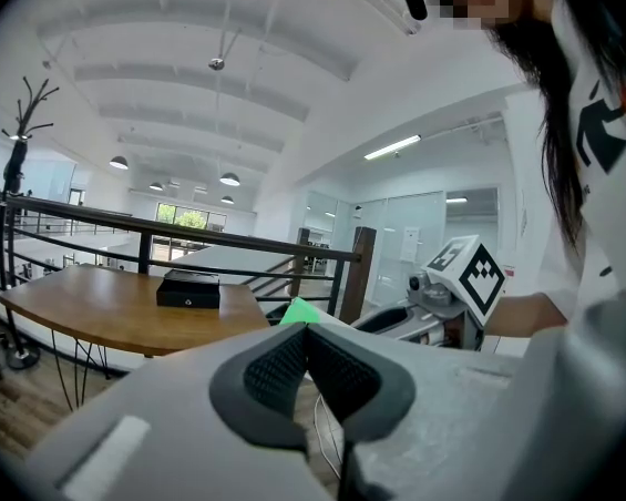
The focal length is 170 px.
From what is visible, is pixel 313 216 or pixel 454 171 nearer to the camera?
pixel 454 171

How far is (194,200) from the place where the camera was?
4.700 metres

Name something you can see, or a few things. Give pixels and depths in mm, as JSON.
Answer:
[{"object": "black container", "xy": [190, 288], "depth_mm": 605}]

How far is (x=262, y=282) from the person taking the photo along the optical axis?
2.520 metres

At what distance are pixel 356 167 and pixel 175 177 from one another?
610.1 cm

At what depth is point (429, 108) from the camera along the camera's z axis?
2.816 ft

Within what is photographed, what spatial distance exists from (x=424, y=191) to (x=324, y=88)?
8.261ft

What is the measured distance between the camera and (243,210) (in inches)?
207.47

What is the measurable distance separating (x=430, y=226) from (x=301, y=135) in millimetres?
2970

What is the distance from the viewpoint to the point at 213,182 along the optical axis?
496.0cm

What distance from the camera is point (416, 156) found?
8.850 ft

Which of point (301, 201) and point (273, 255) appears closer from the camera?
point (273, 255)

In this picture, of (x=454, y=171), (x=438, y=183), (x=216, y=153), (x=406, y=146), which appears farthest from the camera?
(x=216, y=153)

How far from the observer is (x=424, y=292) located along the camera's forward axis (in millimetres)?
179

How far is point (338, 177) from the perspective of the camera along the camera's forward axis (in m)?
4.061

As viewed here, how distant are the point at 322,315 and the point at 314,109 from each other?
3.622 metres

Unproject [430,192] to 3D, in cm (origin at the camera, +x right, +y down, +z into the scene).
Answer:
(210.4, -100.5, 255.3)

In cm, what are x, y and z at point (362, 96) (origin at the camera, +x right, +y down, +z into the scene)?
(61.2, -178.6, 148.3)
